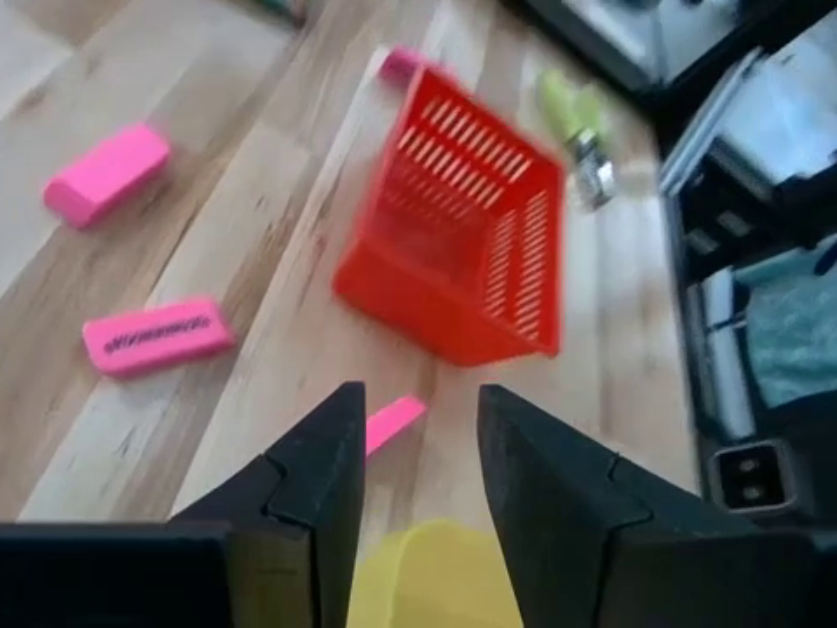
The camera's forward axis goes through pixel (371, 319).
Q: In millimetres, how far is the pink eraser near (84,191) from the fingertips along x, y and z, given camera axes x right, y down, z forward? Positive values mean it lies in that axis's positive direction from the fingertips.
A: (-130, -72, 125)
